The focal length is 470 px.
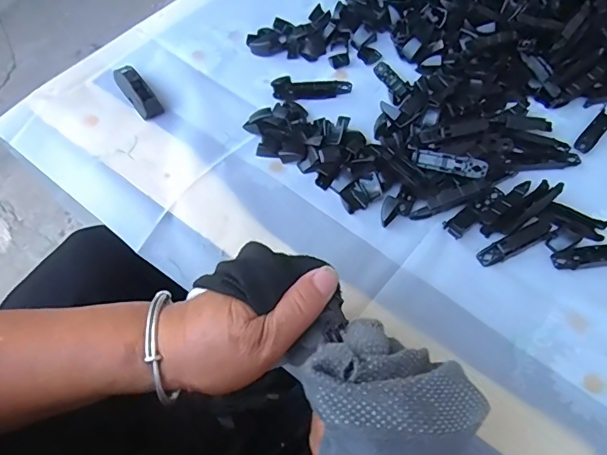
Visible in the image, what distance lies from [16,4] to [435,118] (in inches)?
51.66

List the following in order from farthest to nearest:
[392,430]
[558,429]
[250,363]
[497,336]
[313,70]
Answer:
[313,70] > [497,336] > [558,429] > [250,363] > [392,430]

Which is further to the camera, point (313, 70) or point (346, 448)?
point (313, 70)

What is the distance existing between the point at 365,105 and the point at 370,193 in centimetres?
11.4

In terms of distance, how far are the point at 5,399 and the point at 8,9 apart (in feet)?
4.443

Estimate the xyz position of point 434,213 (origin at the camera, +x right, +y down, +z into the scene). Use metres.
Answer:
(0.108, -0.012, 0.390)

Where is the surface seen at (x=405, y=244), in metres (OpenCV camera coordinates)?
(0.082, 0.014, 0.383)

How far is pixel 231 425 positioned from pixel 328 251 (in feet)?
0.796

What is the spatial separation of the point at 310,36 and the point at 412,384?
1.318 ft

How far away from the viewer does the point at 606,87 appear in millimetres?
459

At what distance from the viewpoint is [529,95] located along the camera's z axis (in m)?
0.466

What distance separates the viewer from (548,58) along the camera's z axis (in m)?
0.459

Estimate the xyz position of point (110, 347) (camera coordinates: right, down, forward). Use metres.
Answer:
(-0.104, 0.065, 0.254)

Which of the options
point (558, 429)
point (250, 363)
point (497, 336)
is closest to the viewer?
point (250, 363)

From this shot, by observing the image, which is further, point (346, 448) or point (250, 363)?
point (250, 363)

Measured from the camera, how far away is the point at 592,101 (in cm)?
46.1

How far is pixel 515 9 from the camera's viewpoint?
49.4 centimetres

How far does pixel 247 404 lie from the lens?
1.672 ft

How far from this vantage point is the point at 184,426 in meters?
0.498

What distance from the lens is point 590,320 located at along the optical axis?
1.134 feet

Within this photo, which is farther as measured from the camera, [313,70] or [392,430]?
[313,70]

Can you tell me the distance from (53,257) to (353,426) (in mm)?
344

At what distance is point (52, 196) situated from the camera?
910mm
